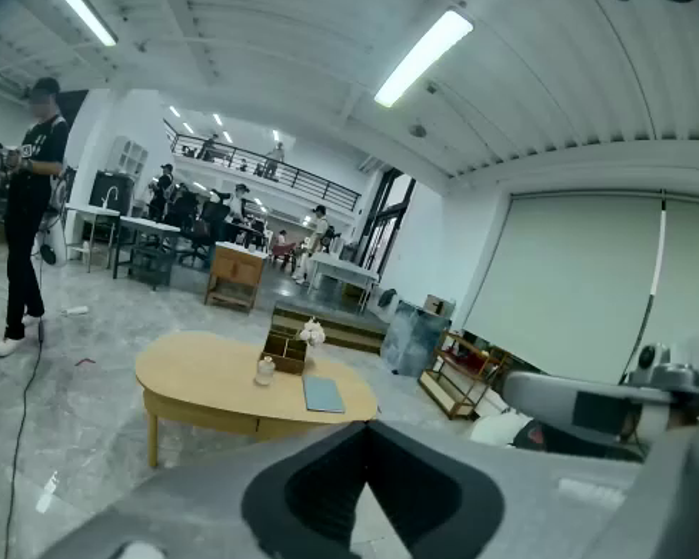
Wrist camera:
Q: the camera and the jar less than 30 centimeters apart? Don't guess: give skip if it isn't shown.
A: no
